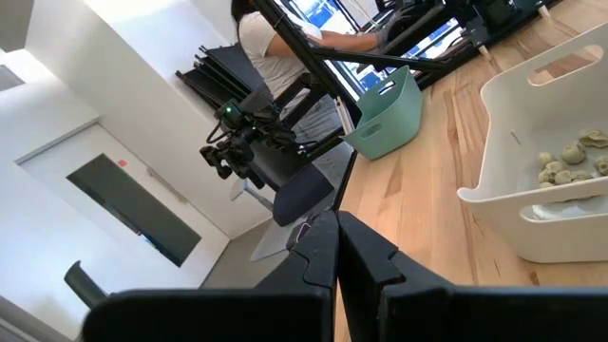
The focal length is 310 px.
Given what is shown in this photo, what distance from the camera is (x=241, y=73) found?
2.979m

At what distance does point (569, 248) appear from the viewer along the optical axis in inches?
8.51

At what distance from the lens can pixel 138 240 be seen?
319.8cm

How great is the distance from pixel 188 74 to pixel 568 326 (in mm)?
3271

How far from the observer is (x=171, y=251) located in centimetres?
340.8

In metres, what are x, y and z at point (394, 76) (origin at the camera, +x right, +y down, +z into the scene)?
(0.185, -0.209, 0.678)

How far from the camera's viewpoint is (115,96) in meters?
3.092

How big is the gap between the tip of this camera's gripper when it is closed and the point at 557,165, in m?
0.279

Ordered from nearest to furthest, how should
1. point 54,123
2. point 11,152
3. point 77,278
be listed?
1. point 77,278
2. point 11,152
3. point 54,123

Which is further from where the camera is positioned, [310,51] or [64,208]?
[64,208]

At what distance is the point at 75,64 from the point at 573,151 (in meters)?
3.850

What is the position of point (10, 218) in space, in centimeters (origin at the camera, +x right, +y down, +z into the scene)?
(-248.4, 38.3, 254.6)

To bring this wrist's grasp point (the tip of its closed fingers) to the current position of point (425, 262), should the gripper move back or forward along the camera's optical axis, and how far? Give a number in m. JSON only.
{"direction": "forward", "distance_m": 0.215}

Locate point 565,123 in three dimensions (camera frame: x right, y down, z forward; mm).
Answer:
(269, -52, 323)

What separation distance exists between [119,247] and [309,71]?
122.39 inches

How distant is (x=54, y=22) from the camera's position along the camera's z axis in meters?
2.786

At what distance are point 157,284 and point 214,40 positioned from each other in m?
2.678

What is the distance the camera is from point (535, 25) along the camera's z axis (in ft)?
1.792

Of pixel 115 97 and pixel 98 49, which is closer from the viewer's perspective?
pixel 98 49

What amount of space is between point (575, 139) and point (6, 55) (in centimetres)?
433.8

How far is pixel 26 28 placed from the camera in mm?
2863

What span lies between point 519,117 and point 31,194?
3.603 meters

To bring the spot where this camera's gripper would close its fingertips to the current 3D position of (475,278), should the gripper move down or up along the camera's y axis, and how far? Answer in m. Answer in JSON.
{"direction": "down", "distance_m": 0.075}

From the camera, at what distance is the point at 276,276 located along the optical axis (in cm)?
6.2

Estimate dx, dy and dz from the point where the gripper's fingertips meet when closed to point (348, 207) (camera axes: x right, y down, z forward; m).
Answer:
(0.055, 0.043, 0.430)

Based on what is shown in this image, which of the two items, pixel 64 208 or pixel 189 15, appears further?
pixel 189 15

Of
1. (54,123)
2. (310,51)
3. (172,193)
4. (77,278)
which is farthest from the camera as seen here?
(172,193)
